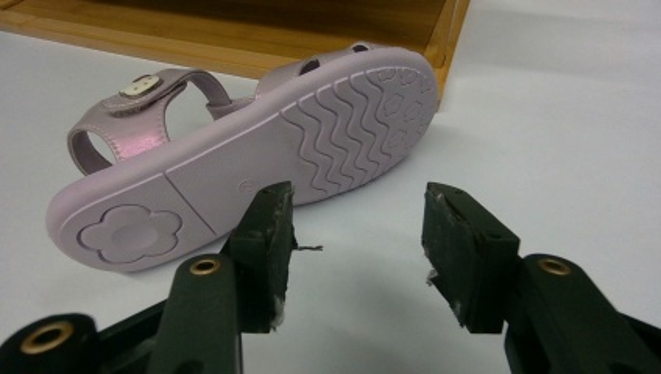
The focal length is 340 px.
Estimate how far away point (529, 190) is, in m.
0.174
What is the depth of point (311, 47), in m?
0.265
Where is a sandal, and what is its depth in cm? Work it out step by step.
Pixel: (334, 120)
Endpoints: (48, 210), (427, 62)
Size in pixels = √((427 − 48)² + (210 − 62)²) = 407 px
Actual size ≈ 16.4 cm
Distance from the camera = focal length × actual size / size in pixels = 340 × 16.4 / 407 = 13.7 cm
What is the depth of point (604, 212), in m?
0.163
